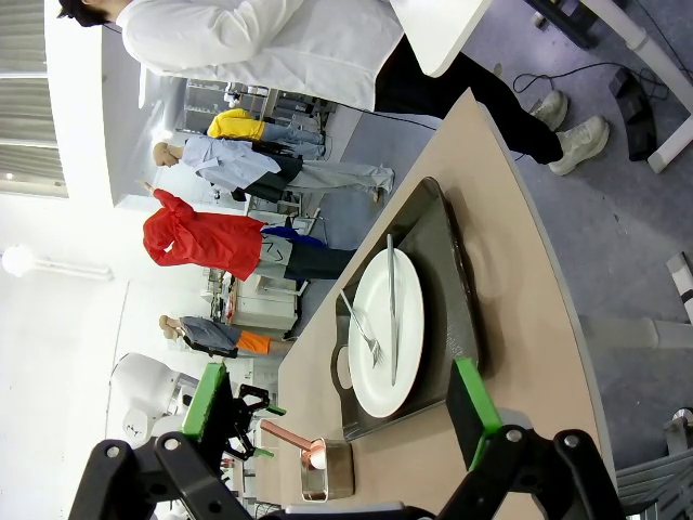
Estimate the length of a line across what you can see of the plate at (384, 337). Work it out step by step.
True size: about 25.4 cm
Edge pixels: (386, 250), (386, 416)
Apparent size = 416 - 250 = 166 px
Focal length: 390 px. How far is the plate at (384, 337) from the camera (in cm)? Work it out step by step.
Distance from the camera = focal length * true size / apparent size = 390 * 25.4 / 166 = 59.7 cm
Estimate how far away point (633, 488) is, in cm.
69.8
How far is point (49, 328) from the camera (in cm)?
438.0
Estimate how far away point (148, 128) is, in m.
4.15
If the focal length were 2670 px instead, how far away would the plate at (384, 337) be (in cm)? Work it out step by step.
Distance from the camera = focal length * true size / apparent size = 2670 * 25.4 / 166 = 408.5 cm
